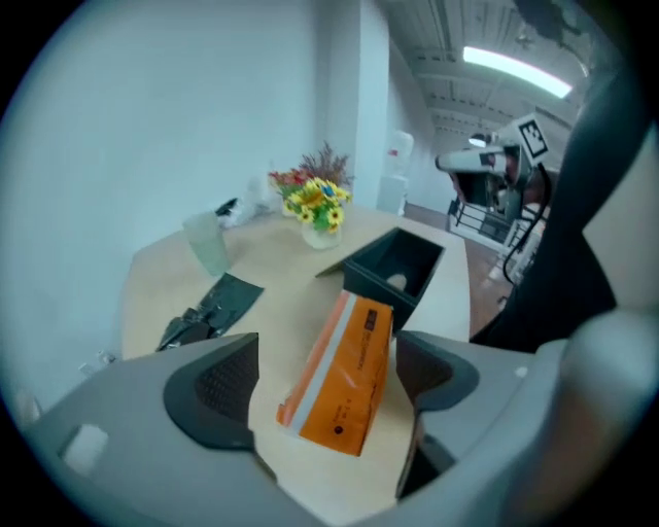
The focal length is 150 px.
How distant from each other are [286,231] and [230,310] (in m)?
0.320

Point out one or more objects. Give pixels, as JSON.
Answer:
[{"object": "orange pack", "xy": [345, 375]}]

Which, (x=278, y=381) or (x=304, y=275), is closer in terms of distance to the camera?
(x=278, y=381)

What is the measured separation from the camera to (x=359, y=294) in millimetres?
257

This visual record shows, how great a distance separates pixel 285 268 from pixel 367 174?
1120 mm

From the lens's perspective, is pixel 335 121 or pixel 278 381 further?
pixel 335 121

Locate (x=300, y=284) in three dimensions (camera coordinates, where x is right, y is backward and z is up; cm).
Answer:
(-6.1, -31.4, -4.6)

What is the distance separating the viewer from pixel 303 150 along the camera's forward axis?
33.10 inches

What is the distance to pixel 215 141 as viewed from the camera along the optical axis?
45.9 centimetres

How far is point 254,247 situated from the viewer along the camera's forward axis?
0.414m

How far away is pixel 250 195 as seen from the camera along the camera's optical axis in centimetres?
70.2

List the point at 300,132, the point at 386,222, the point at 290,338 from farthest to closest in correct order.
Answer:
1. the point at 300,132
2. the point at 386,222
3. the point at 290,338

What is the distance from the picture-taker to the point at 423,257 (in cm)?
32.5

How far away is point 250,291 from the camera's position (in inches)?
11.14

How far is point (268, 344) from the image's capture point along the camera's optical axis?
21.2 centimetres

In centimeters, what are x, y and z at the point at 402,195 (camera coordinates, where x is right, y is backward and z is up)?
(71.4, -139.0, 66.9)

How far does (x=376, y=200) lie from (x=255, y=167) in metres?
1.143

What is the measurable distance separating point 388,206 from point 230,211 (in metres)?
1.448
